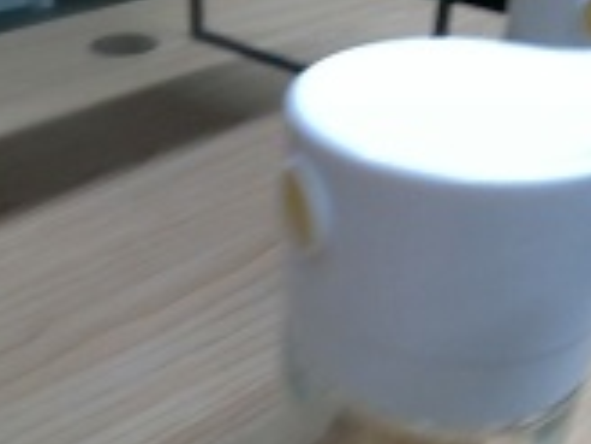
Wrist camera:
Input: I want to know how far the spot at pixel (145, 434) is from the camera.
(A) 15 inches (B) 10 inches
Output: (B)
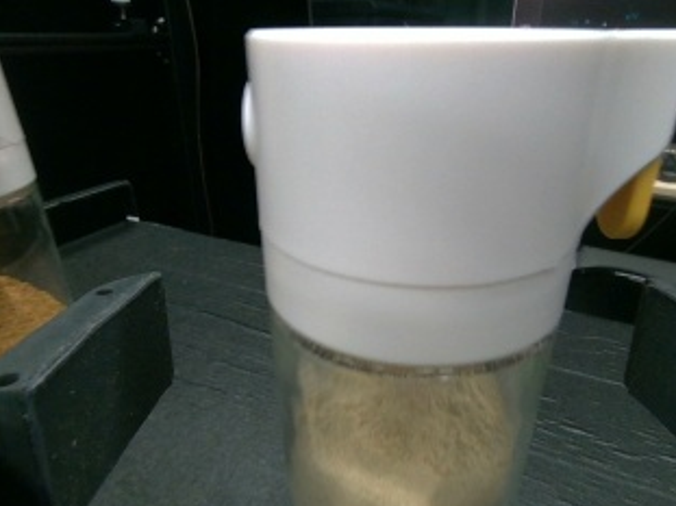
Input: I want to know how far the spot at pixel (198, 109) is from the camera.
(A) 18 inches (B) 48 inches (C) 29 inches
Output: (B)
